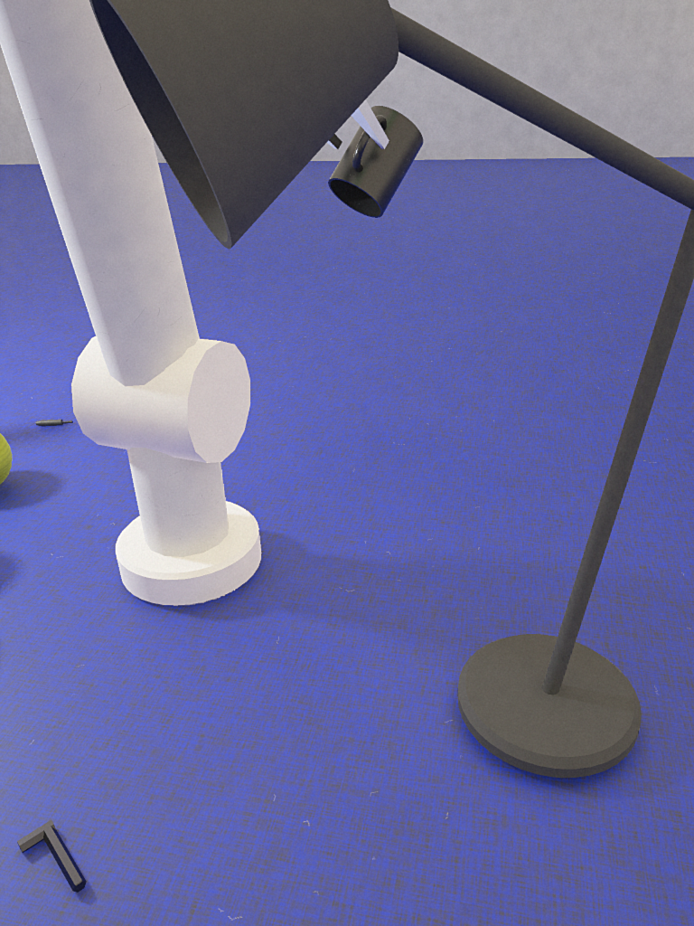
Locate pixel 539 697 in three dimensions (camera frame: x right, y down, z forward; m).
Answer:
(0.132, 0.161, 0.501)

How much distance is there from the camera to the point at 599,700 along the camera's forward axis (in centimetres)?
49.7

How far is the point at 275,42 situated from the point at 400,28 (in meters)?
0.065

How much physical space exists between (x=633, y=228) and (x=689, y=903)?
187.9 centimetres

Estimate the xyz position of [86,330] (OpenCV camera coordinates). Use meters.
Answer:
(-0.473, -0.240, 1.325)

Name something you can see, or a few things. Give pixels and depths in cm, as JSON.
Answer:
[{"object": "hex key", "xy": [57, 852], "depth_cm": 42.4}]

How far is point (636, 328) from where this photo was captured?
1231mm

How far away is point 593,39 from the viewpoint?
10.390 ft

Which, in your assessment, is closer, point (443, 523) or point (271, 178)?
point (271, 178)

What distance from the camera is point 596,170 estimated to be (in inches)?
118.01

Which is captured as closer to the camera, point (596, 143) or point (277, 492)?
point (596, 143)

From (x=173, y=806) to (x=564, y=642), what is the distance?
271 mm

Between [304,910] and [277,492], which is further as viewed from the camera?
[277,492]

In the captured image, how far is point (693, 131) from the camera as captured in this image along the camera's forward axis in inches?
127.74

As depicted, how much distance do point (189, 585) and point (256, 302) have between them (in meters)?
0.936

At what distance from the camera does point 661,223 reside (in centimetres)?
199.6

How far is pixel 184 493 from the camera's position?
0.605 metres

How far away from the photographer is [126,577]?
63.6 cm
